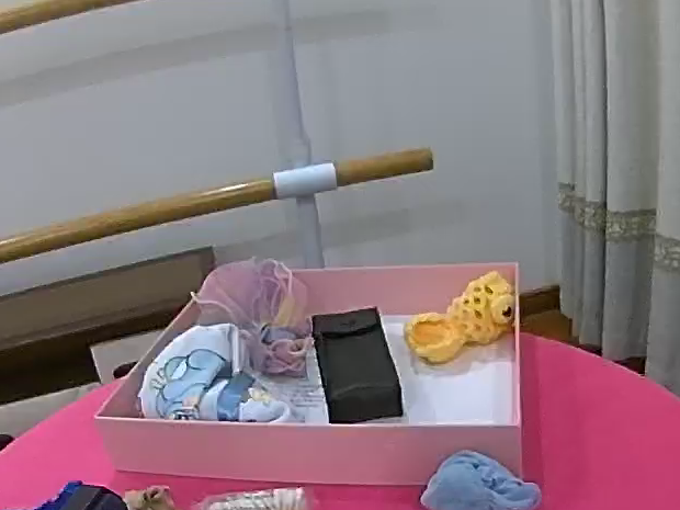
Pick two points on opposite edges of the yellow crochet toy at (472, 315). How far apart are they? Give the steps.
Physical span ~ 9.0 cm
Edge pixels: (410, 349), (513, 294)
Apparent span = sqrt((513 - 410)**2 + (349 - 294)**2) = 117 px
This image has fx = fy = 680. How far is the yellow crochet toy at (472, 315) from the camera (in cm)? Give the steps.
Distance from the camera = focal length * physical span / apparent span = 680 * 9.0 / 117 = 52.3 cm
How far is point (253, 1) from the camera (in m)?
1.431
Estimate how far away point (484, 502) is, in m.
0.342
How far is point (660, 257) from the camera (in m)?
1.387
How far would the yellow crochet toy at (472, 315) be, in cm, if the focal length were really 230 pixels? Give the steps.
Distance from the camera = focal length * physical span / apparent span = 230 * 9.0 / 117 = 17.7 cm
